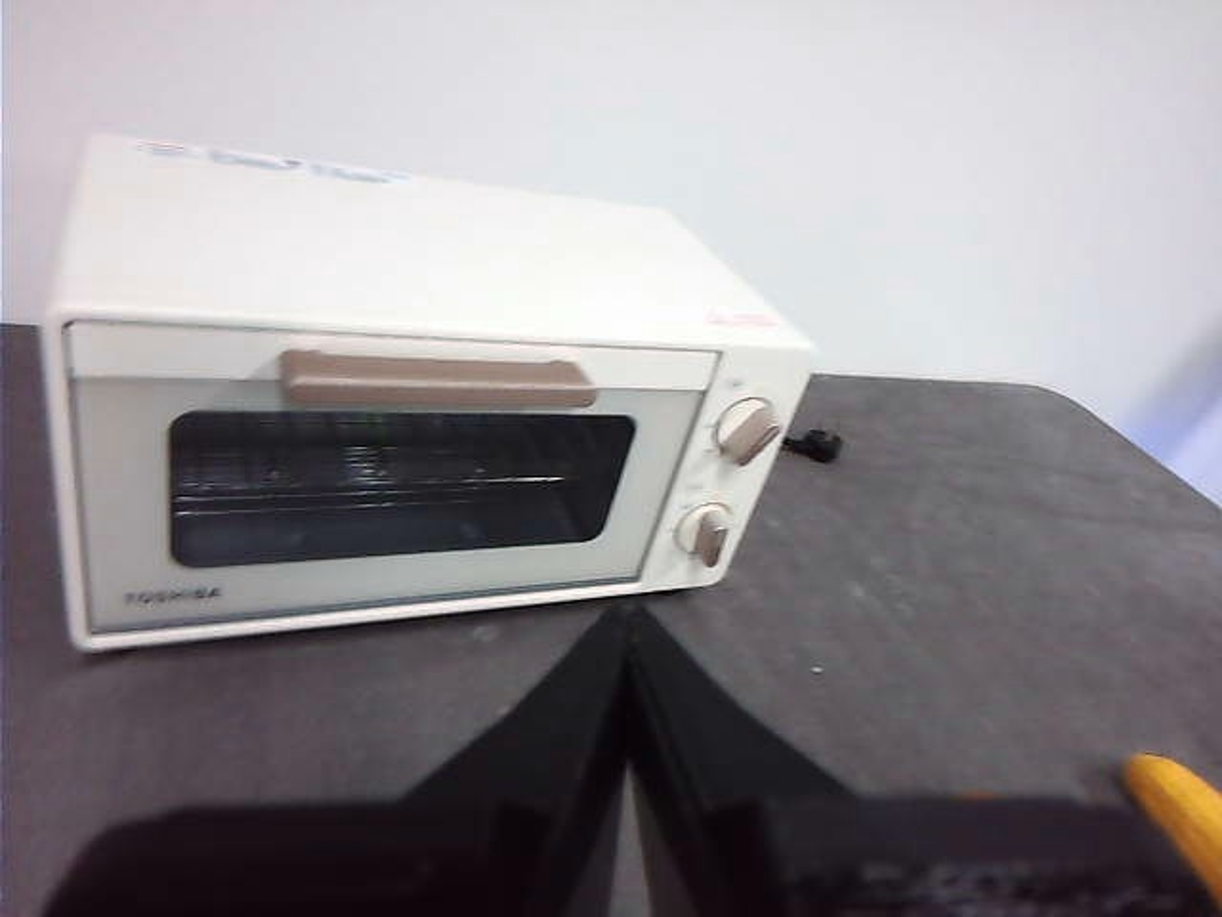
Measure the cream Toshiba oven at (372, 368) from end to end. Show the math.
Real size ≈ 35.1 cm
Edges: (48, 398), (793, 330)
Apparent size = √((793 - 48)² + (398 - 330)²) = 748 px
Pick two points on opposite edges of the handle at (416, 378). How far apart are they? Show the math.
Real size ≈ 13.2 cm
Edges: (281, 376), (590, 382)
Apparent size = √((590 - 281)² + (382 - 376)²) = 309 px
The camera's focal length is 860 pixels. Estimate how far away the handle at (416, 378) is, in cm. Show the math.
Depth = focal length · real size / apparent size = 860 · 13.2 / 309 = 36.7 cm
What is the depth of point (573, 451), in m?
0.462
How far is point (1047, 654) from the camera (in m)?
0.647
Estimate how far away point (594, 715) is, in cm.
9.5
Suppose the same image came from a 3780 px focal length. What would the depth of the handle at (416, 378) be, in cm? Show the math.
Depth = focal length · real size / apparent size = 3780 · 13.2 / 309 = 161.5 cm
